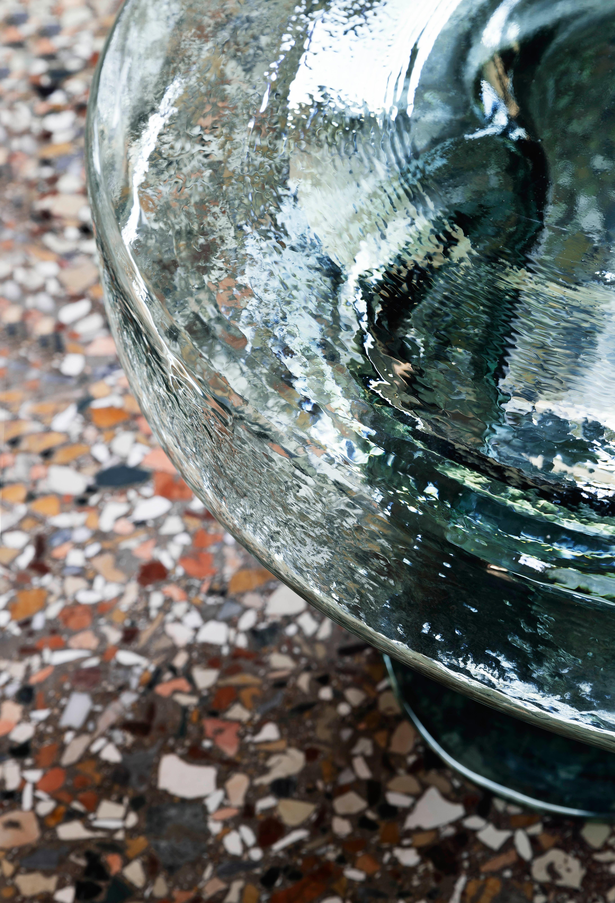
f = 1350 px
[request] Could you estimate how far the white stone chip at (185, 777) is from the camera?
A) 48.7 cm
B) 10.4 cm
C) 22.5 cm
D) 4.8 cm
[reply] A)
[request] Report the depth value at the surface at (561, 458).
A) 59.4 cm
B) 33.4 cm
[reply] B)
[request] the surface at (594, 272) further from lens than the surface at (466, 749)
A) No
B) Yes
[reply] A)
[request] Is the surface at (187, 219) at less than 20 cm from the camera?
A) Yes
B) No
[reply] B)
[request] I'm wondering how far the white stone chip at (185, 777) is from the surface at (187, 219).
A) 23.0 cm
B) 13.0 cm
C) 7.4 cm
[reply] A)
